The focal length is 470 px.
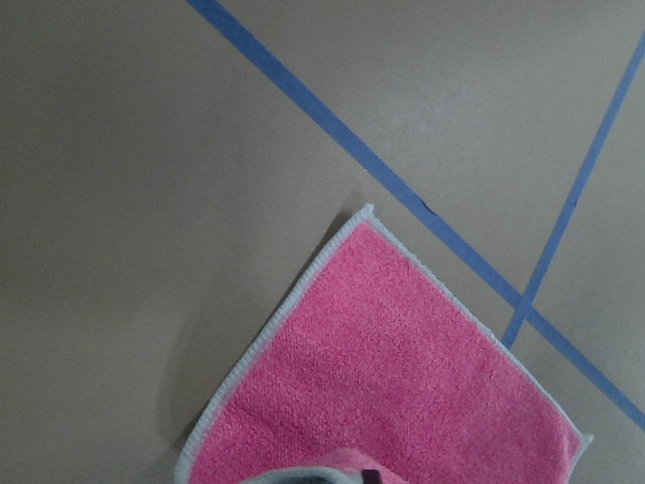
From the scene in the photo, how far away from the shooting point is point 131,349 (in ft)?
0.64

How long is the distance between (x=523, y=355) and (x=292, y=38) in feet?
0.77

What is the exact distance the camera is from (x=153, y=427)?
199 mm

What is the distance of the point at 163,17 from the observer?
200mm

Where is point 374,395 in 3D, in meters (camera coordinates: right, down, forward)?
(0.027, 0.079, 0.245)

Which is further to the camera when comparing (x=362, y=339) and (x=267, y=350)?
(x=362, y=339)

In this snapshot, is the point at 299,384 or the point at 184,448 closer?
the point at 184,448

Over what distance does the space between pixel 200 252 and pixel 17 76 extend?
0.317 ft

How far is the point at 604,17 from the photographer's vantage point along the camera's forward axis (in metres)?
0.33

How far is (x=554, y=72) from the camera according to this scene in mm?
309

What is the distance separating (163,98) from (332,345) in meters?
0.14

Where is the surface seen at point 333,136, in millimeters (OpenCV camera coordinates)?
(5, -54, 237)

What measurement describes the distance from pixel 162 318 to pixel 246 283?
0.04 m

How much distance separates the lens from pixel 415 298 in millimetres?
258

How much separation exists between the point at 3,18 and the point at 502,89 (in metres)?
0.26

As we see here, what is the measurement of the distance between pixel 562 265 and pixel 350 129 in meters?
0.18

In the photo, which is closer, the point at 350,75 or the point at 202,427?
the point at 202,427

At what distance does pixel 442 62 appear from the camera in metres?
0.27

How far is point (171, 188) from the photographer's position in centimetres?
20.2

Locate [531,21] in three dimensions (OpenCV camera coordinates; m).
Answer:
(0.134, -0.143, 0.299)

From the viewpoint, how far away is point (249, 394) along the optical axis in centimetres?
21.5

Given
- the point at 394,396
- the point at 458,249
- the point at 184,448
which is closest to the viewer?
the point at 184,448

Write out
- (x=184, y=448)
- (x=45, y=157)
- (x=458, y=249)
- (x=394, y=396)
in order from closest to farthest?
(x=45, y=157), (x=184, y=448), (x=394, y=396), (x=458, y=249)
